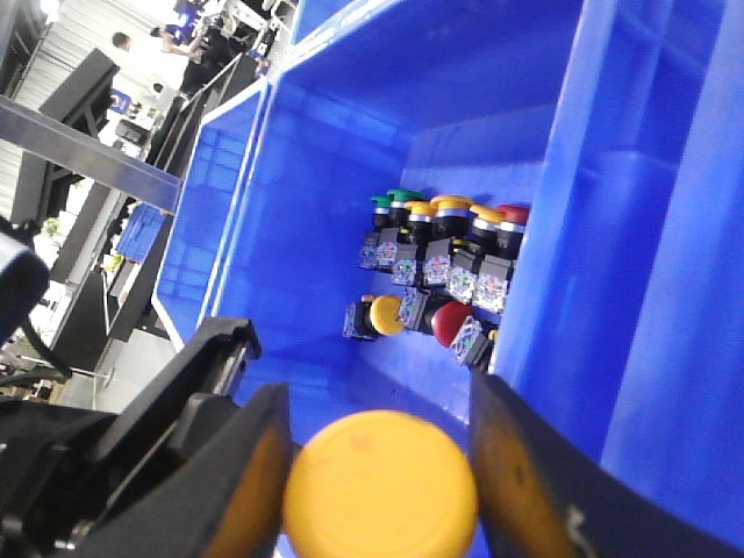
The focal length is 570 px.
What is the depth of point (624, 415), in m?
0.144
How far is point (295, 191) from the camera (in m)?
0.550
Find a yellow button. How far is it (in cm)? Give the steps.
Pixel: (380, 487)
Opposite edges: (287, 484), (473, 484)
Span in the image = 473 − 287 = 186 px
True span ≈ 3.2 cm
Distance = focal length × true span / span in the image = 570 × 3.2 / 186 = 9.8 cm
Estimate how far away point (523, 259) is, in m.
0.170
